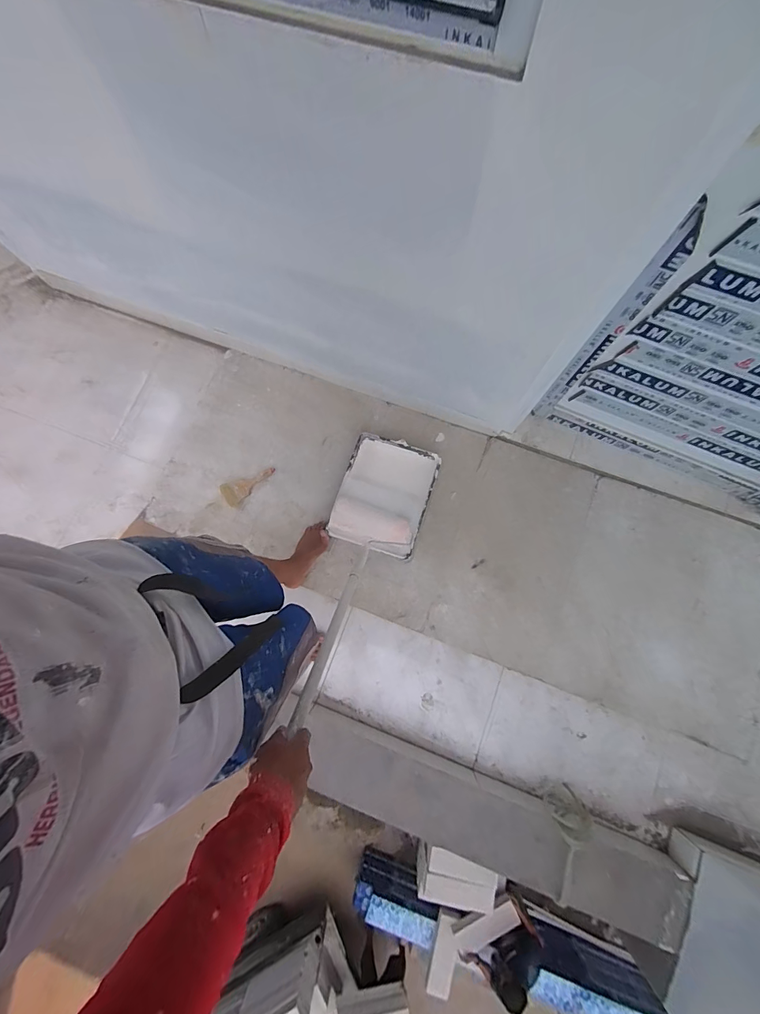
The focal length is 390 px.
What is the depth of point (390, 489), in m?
1.192
